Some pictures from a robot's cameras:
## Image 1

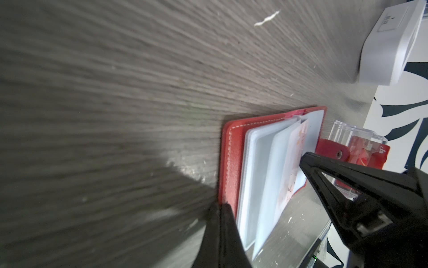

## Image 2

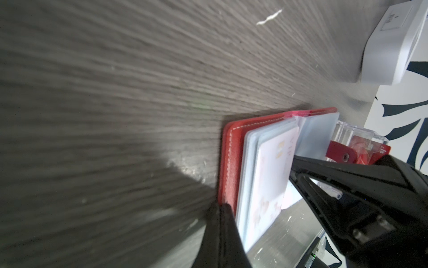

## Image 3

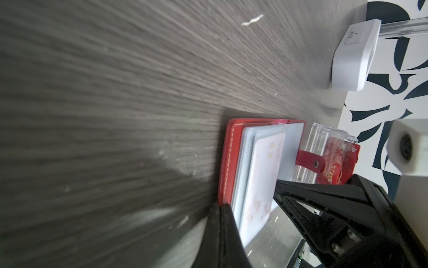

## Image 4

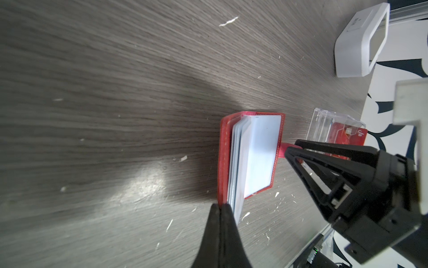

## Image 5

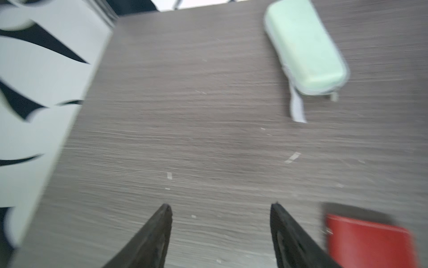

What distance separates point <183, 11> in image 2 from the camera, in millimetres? 51 millimetres
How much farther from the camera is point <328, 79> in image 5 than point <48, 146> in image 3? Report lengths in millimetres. 153 millimetres
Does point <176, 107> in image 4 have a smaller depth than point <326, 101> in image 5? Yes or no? Yes
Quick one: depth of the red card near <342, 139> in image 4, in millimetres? 271 millimetres
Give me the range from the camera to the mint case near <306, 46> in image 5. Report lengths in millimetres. 213 millimetres
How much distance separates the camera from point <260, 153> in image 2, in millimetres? 85 millimetres
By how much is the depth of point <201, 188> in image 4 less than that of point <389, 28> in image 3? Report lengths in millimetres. 379 millimetres
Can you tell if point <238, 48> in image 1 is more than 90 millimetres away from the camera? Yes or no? No
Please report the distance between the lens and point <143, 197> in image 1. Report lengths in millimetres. 61 millimetres
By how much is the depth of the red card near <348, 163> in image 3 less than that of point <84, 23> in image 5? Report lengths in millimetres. 146 millimetres
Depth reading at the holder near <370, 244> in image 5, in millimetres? 156 millimetres
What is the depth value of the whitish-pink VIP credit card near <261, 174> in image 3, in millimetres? 107 millimetres
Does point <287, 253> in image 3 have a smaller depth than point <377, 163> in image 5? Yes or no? No
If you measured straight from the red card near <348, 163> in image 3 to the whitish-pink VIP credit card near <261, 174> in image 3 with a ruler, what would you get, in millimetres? 251 millimetres
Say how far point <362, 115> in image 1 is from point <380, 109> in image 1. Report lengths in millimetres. 171 millimetres
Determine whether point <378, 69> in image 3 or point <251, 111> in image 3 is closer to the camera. Point <251, 111> in image 3
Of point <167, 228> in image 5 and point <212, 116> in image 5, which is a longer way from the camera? Point <212, 116> in image 5
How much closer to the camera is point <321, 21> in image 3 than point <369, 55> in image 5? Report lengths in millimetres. 62 millimetres
